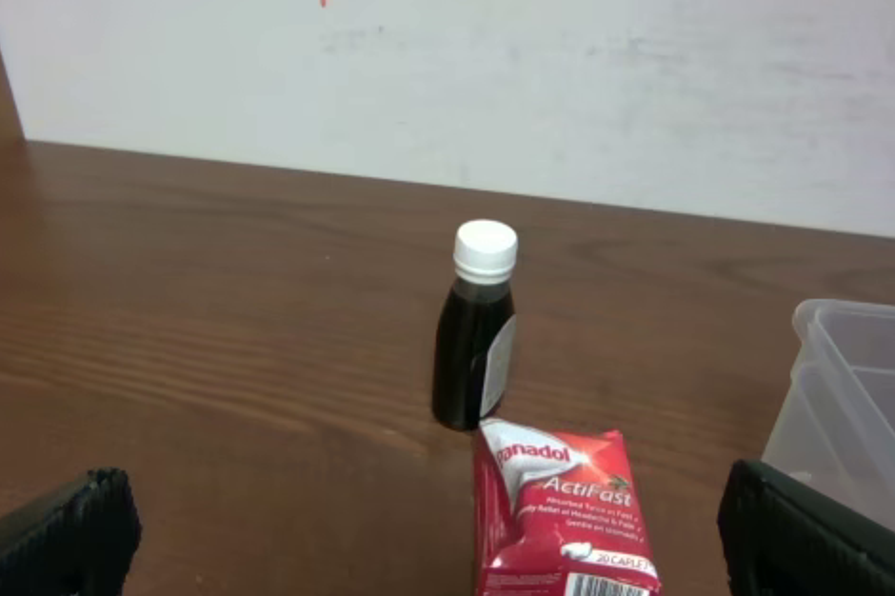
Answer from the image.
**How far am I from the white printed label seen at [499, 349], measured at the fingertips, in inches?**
~9.1 in

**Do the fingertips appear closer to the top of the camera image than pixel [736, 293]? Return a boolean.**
false

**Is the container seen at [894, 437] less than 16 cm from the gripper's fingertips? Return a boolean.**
false

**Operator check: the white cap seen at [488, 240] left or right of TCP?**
right

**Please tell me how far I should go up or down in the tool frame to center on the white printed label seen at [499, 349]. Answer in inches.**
4.0 in down

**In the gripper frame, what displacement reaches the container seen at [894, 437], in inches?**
6.6 in right, 2.8 in down, 3.8 in forward

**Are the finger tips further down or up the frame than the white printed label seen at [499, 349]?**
down

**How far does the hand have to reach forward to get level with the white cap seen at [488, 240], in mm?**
~202 mm

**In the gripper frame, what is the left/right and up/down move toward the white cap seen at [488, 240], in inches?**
1.4 in right, 1.7 in down

